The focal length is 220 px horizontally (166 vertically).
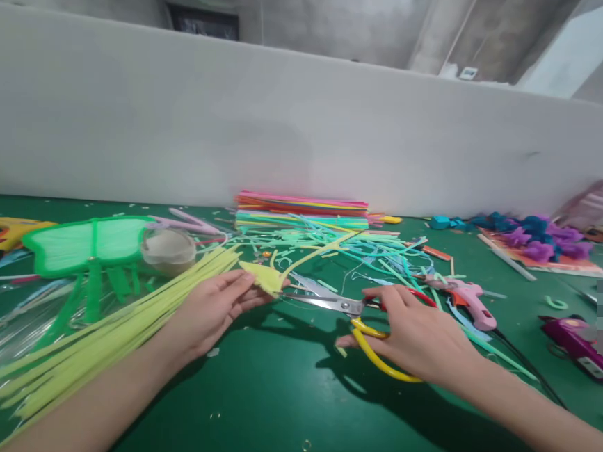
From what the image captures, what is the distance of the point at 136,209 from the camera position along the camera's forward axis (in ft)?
1.836

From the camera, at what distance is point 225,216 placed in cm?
56.7

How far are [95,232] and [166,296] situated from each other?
0.804ft

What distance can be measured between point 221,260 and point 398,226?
47.2cm

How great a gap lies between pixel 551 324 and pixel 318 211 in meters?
0.481

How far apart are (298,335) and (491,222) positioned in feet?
2.274

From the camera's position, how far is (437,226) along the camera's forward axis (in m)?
0.615

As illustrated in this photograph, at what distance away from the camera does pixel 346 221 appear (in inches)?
20.69

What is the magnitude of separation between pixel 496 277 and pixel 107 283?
70.9cm

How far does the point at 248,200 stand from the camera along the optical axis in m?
0.507

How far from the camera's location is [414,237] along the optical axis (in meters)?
0.551

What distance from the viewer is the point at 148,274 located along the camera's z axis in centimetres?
37.4

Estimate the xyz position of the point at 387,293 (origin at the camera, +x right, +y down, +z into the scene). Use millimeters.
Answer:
(95, 100, 234)

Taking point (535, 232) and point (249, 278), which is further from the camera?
point (535, 232)

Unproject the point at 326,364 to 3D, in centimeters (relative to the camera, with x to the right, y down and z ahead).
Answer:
(3.1, 22.5, 25.8)

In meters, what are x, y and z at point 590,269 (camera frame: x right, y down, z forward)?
(0.702, 0.140, 0.488)

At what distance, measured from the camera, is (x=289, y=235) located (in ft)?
1.632

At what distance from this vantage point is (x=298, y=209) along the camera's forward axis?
0.514 metres

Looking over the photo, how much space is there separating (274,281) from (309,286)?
0.116 meters
